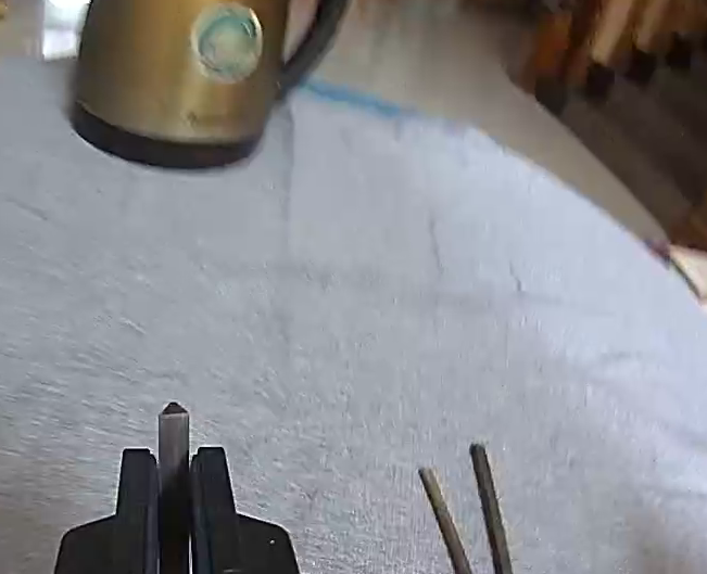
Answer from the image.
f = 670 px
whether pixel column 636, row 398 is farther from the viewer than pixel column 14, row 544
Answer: yes
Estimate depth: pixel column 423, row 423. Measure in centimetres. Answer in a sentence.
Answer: From the lens, pixel column 423, row 423 is about 35 centimetres away.
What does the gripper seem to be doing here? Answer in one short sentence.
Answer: It seems to be holding a thin stick upright over a cloth-covered table.
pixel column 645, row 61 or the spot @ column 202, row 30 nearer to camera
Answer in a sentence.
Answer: Depth-wise, of pixel column 645, row 61 and the spot @ column 202, row 30, the nearer is the spot @ column 202, row 30.
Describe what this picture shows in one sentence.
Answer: A black gripper holds a thin, pointed stick over a pale cloth, with two more thin sticks to its right and a gold-coloured vessel with a black base and handle at the top.
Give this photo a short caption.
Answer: Gripper above a cloth-covered table
